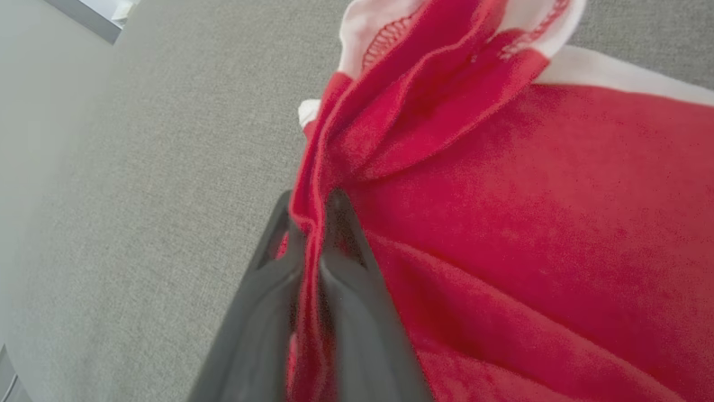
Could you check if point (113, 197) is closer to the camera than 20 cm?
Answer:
No.
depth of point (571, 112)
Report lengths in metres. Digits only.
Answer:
0.178
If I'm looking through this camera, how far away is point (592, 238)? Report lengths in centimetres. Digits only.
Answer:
15.9
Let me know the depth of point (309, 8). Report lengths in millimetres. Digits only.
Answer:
308
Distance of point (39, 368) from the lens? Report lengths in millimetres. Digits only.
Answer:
369
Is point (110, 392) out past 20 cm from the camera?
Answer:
Yes.
